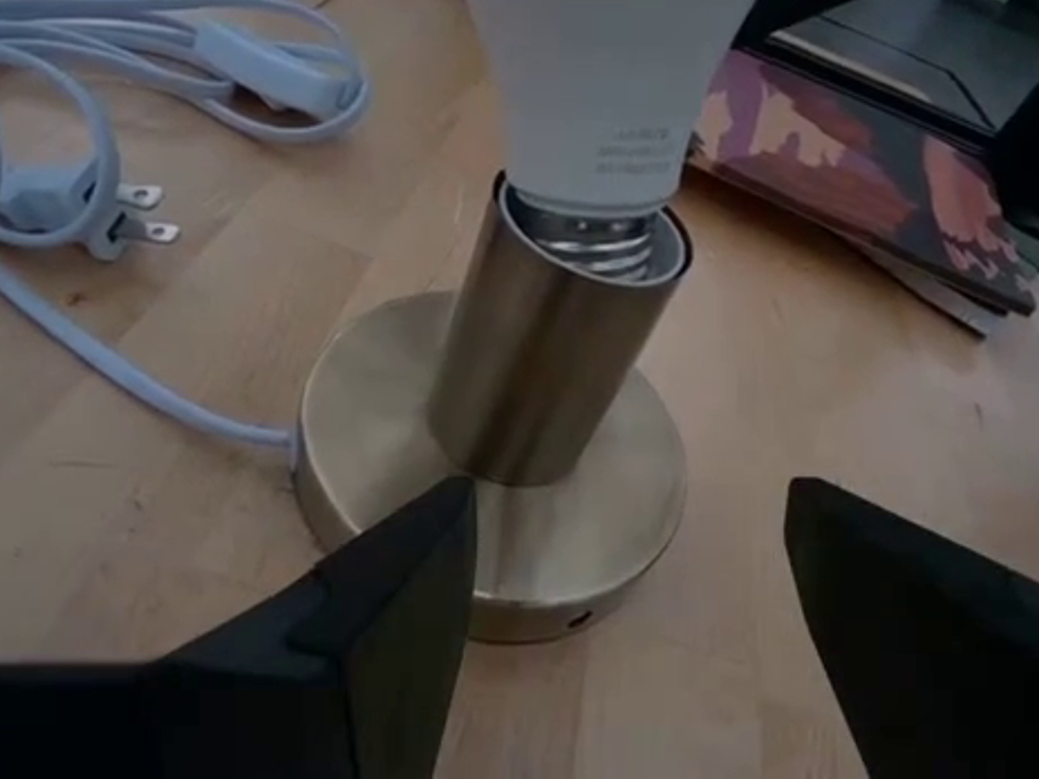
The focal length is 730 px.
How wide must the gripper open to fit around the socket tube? ~0.038 m
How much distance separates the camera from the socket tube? ~0.137 m
